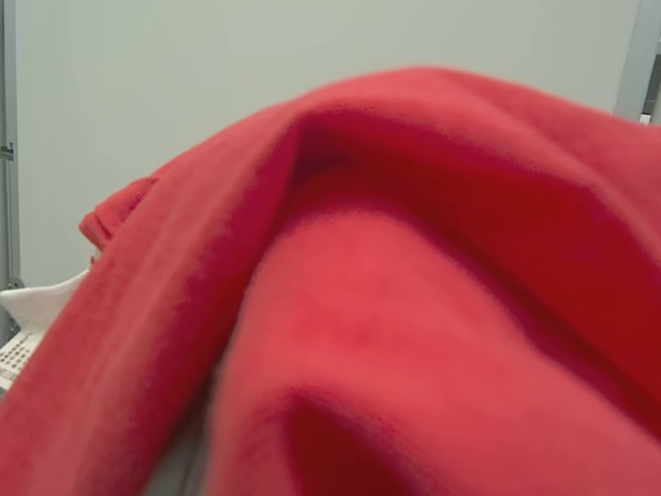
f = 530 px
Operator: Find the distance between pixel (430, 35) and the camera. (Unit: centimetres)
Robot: About 73.2 cm.
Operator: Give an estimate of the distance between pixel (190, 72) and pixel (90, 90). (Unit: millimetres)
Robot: About 192 mm.
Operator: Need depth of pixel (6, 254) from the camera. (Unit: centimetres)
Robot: About 94.3 cm.
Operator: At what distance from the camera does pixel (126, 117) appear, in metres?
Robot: About 0.849 m.
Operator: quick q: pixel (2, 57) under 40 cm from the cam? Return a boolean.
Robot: False
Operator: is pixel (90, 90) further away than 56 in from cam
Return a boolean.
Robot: False
